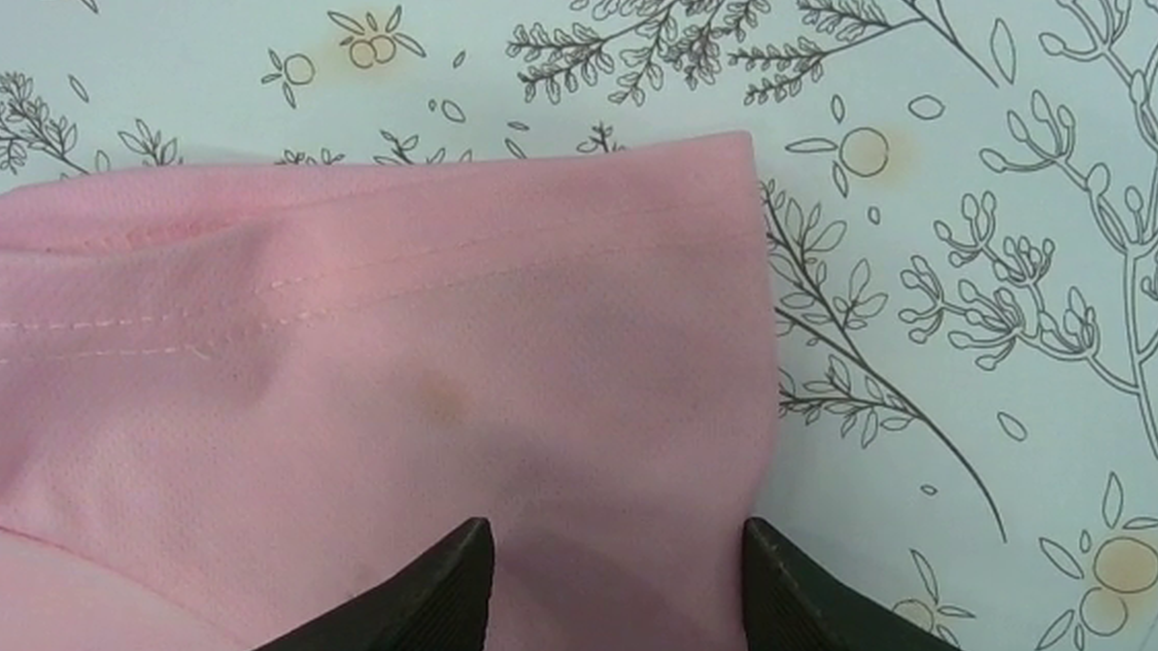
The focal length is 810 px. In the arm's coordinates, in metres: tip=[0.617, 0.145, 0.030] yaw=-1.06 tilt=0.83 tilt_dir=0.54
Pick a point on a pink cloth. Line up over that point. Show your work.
Pink cloth: pixel (246, 382)
Where the gripper would land: (613, 534)
Error right in the picture ≈ -0.069 m
Error up in the picture ≈ 0.028 m
Picture right, in the arm's axes = (cos(yaw), sin(yaw)) = (cos(-1.06), sin(-1.06)) = (0.489, -0.872)
Picture up, in the arm's axes = (-sin(yaw), cos(yaw)) = (0.872, 0.489)
Move = error right × picture right + error up × picture up = -0.069 × (0.489, -0.872) + 0.028 × (0.872, 0.489) = (-0.009, 0.074) m
Goal = tip + move = (0.617, 0.145) + (-0.009, 0.074) = (0.608, 0.219) m
Distance to move = √((-0.009)² + 0.074²) = 0.075 m
Lined up before the move (within 0.02 m)? 0.075 ≥ 0.02, so no
